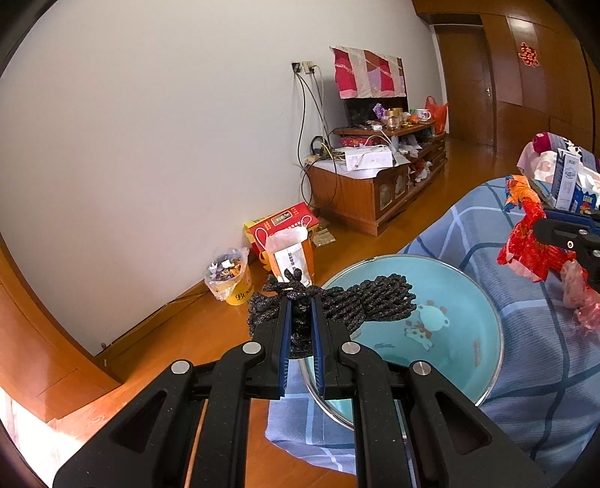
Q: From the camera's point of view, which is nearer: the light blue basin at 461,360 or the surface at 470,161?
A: Out of the light blue basin at 461,360 and the surface at 470,161, closest to the camera is the light blue basin at 461,360.
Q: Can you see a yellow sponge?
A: no
